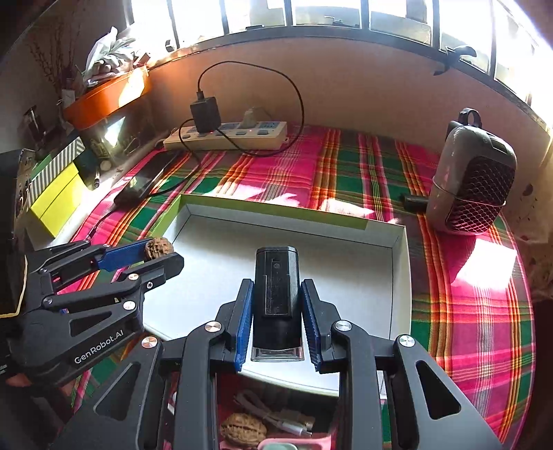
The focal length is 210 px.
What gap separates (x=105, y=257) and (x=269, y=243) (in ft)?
0.503

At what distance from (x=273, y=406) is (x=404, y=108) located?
477 mm

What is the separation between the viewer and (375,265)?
0.186 m

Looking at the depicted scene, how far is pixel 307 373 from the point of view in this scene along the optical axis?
135mm

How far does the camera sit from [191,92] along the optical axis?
1.331 feet

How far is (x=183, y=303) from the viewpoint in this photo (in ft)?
0.587

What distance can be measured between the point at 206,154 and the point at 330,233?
0.277 metres

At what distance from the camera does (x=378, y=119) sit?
1.118ft

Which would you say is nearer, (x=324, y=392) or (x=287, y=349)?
(x=287, y=349)

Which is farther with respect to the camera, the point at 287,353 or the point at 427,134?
the point at 427,134

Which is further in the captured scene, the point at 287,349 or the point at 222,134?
the point at 222,134

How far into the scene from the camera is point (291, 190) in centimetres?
26.8

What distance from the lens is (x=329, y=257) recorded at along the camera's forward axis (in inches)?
7.75

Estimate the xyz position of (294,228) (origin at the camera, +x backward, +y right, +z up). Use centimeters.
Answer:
(-21.5, 2.0, 0.3)

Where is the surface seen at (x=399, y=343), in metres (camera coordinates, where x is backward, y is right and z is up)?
(-0.061, 0.046, -0.041)

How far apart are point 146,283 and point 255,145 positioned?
28.8cm

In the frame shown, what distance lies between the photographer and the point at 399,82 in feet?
0.869
